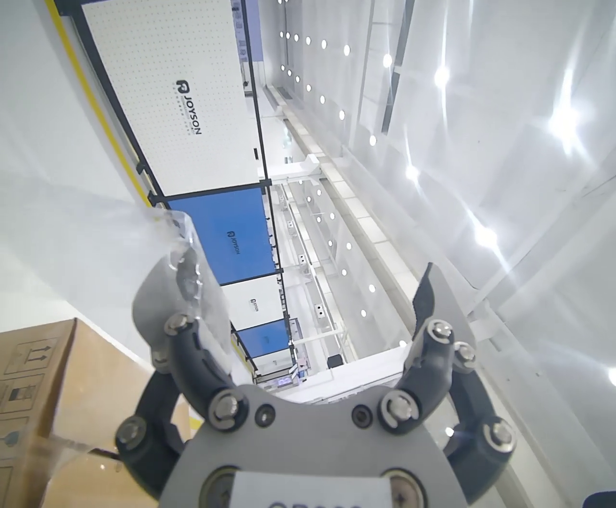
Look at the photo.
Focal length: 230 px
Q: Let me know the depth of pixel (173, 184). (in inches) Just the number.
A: 83.9
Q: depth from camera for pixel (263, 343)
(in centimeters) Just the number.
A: 467.1
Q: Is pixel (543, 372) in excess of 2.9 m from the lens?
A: Yes.
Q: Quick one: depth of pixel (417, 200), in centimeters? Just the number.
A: 571.7
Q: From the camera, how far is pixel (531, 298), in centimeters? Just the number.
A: 399.3
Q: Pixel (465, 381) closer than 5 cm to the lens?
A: No.
